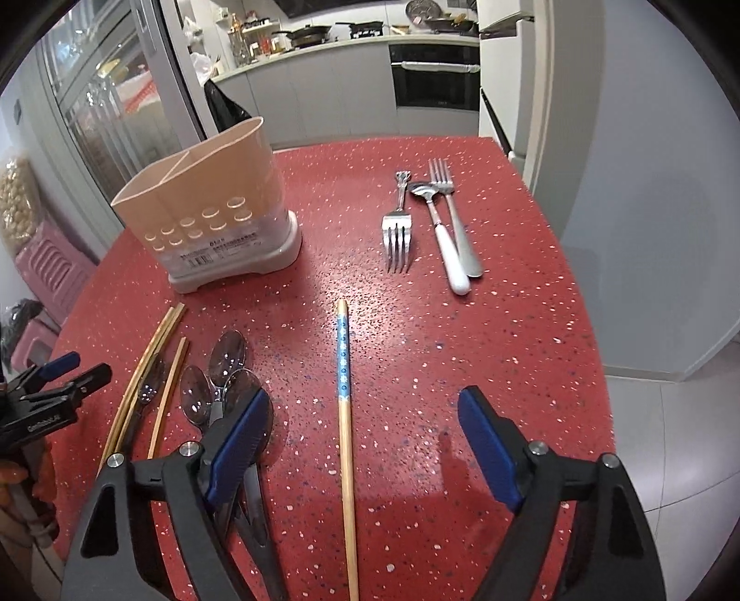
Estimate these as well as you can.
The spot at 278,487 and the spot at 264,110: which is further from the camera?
Between the spot at 278,487 and the spot at 264,110, the greater distance from the camera belongs to the spot at 264,110.
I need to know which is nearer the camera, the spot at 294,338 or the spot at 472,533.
Looking at the spot at 294,338 and the spot at 472,533, the camera sits closer to the spot at 472,533.
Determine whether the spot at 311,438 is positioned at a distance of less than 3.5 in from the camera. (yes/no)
no
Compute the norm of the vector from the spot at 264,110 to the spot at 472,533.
A string stretched from the spot at 264,110 to the spot at 472,533 would measure 93.2 in.
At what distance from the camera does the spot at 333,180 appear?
Relative to the camera, the spot at 333,180 sits at a depth of 14.0 in.
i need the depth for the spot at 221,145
Along the camera's viewing axis, the spot at 221,145 is 8.1 in out.
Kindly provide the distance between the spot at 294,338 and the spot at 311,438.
The vector from the spot at 294,338 to the spot at 311,438 has a length of 3.1 in.
